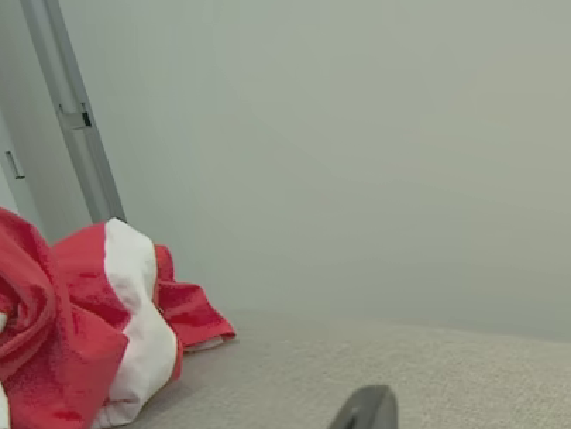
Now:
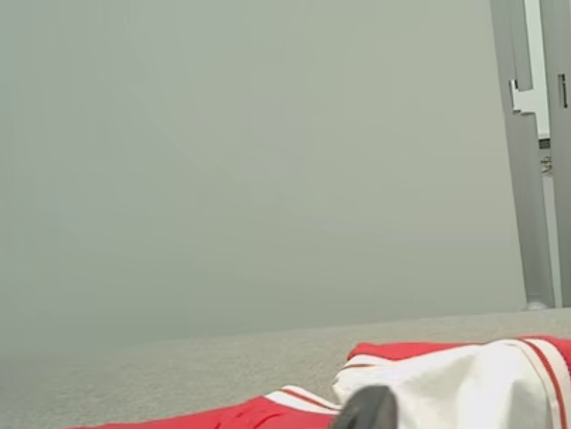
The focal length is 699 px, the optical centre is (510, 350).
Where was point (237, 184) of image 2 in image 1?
[522, 164]
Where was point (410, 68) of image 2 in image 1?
out of view
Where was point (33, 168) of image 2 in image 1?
[327, 121]
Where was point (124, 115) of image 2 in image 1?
[423, 77]
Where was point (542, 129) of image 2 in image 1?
out of view
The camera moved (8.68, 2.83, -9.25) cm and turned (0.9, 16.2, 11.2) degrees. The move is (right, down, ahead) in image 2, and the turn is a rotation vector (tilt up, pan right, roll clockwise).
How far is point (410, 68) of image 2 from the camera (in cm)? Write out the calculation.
In image 1: out of view, so can't triangulate
Estimated depth ≈ 75.7 cm
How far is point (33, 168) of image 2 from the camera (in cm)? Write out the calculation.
In image 1: (327, 121)
Lens distortion: too large to triangulate
Estimated depth ≈ 82.2 cm
